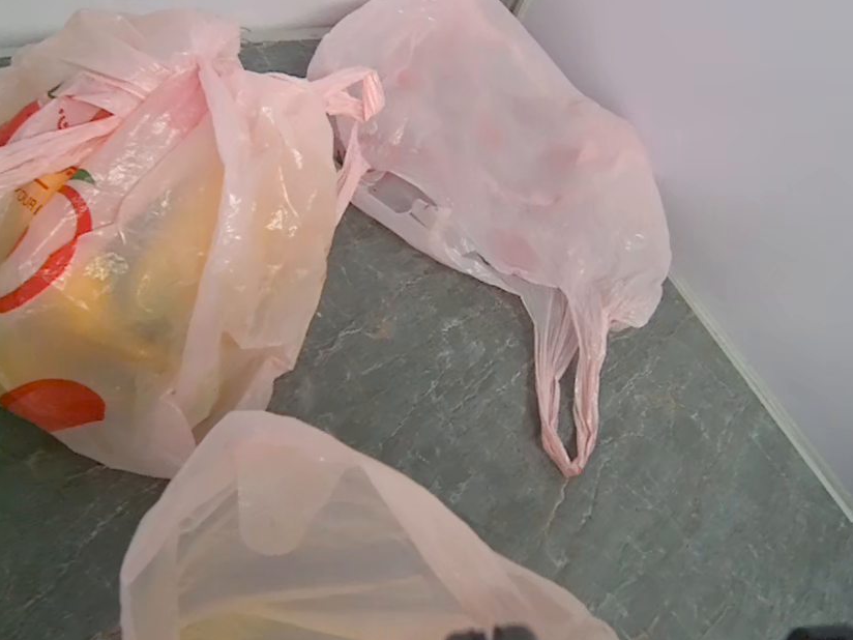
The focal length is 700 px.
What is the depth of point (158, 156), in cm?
36.6
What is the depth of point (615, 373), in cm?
58.8
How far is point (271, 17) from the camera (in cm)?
68.0
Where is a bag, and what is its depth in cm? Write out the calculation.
Location: (512, 176)
Edge pixels: (368, 2), (619, 328)
Size in the image = sqrt((619 - 368)^2 + (328 - 2)^2) = 411 px
True size ≈ 35.6 cm
Distance from the camera = focal length * true size / size in the image = 700 * 35.6 / 411 = 60.6 cm
